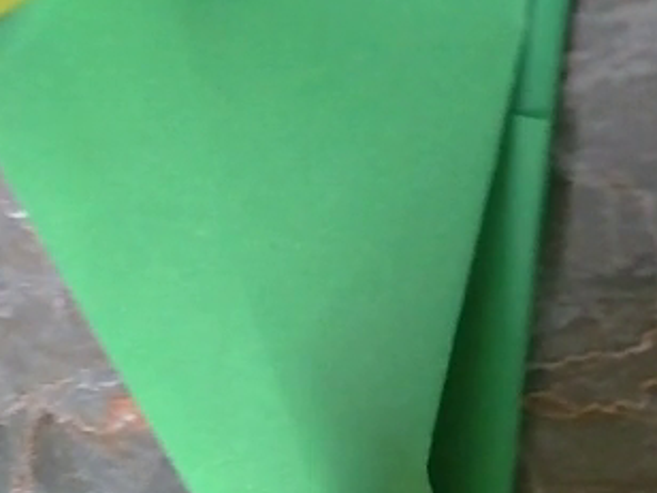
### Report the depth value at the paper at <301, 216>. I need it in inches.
Roughly 3.2 inches from the viewpoint.

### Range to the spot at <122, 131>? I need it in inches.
That's 3.7 inches.

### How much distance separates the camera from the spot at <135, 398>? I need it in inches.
Depth: 4.3 inches.

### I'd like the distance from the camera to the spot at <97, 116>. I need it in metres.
Somewhere near 0.096 metres.

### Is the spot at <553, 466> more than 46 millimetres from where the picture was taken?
yes

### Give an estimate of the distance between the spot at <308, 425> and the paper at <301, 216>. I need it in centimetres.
It comes to 2.3 centimetres.

